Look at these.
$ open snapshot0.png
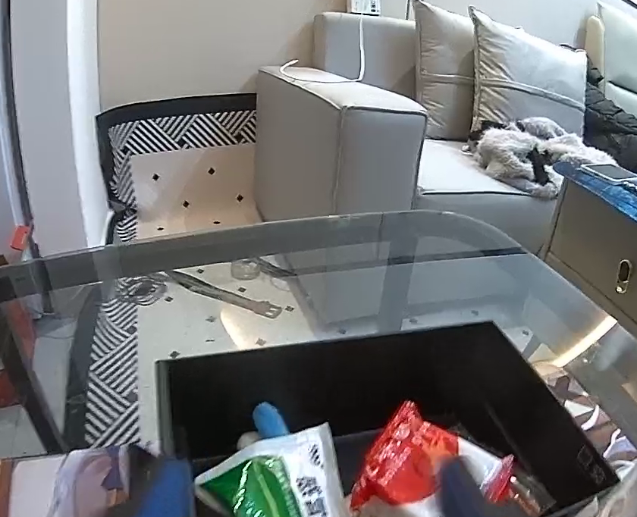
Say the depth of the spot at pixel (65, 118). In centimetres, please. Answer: 88.2 centimeters
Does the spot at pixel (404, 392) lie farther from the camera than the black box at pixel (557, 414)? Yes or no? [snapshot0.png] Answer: yes
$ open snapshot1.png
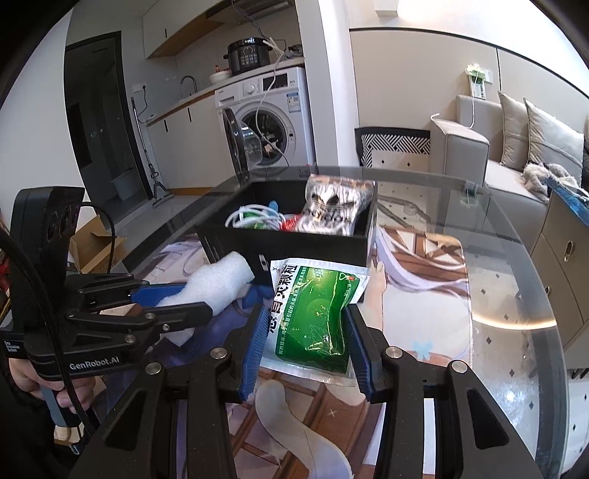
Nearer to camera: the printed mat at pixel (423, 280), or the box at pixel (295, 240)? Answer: the box
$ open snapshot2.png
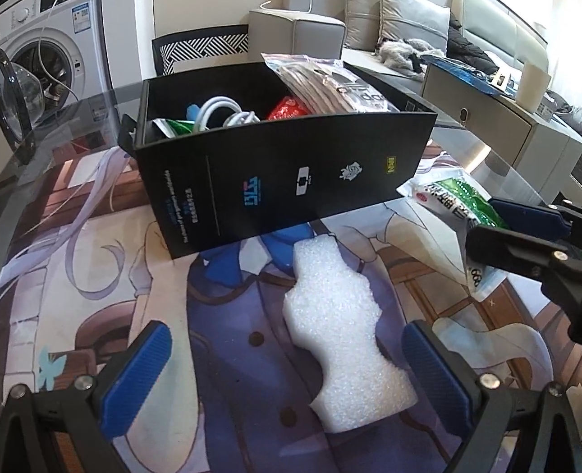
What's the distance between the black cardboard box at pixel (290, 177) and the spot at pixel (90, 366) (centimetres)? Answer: 14.8 centimeters
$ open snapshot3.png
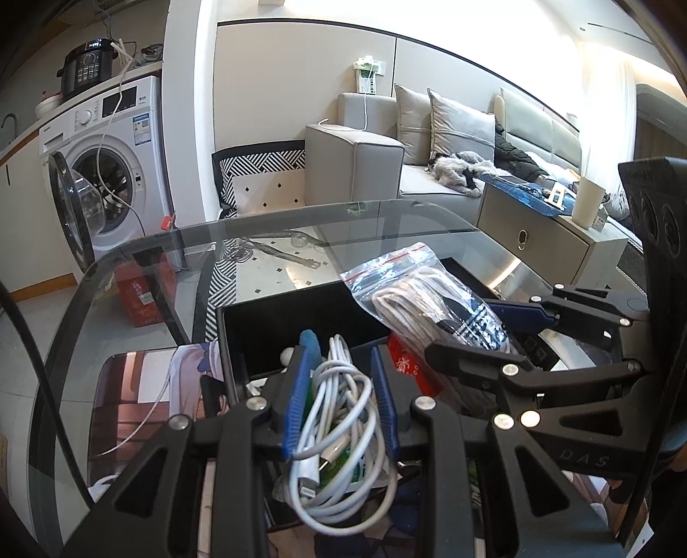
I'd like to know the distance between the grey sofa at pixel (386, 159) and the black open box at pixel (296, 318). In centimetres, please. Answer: 77.5 centimeters
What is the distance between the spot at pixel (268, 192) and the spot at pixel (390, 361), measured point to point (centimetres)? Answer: 155.5 centimeters
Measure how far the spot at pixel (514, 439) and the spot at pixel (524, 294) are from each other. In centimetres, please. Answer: 31.9 centimeters
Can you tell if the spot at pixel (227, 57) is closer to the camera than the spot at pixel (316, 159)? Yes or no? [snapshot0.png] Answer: no
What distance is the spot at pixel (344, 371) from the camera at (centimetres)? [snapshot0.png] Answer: 22.6 centimeters
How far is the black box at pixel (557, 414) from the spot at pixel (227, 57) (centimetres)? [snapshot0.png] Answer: 150.4 centimeters
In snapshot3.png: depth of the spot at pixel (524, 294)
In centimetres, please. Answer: 30.1 centimeters
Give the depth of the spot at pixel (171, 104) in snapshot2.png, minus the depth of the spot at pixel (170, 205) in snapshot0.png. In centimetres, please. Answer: -140.1 centimeters
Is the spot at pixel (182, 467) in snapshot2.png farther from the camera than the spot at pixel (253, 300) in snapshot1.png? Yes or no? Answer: no
